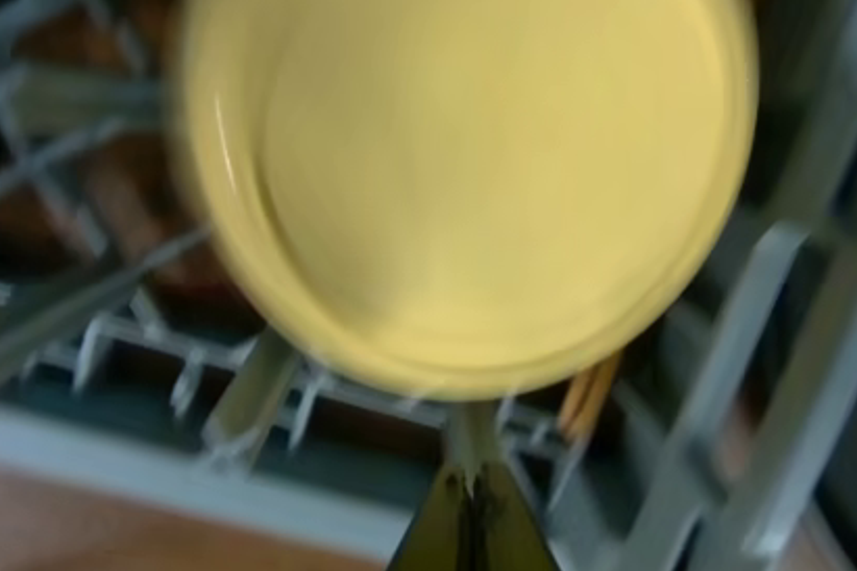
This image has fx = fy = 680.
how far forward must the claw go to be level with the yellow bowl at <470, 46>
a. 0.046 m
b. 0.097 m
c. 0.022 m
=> a.
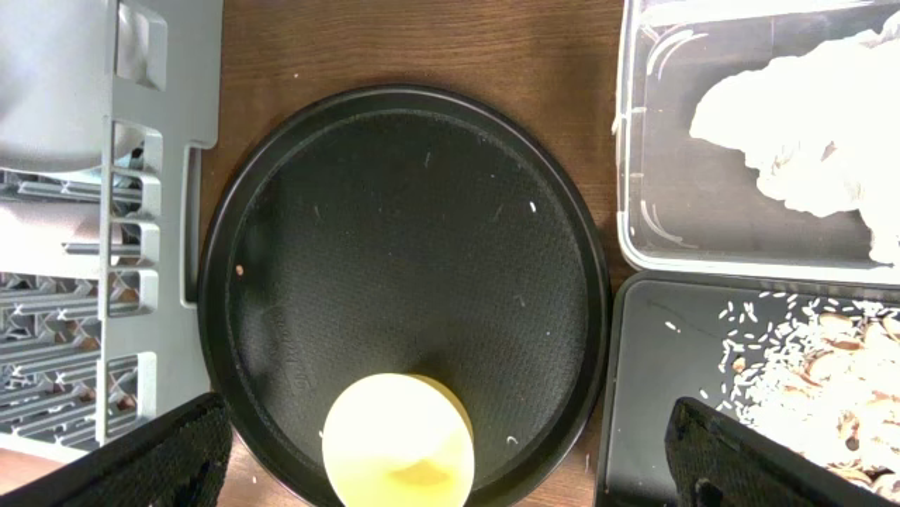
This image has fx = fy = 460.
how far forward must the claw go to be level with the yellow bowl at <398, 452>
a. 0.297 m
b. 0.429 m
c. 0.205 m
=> c.
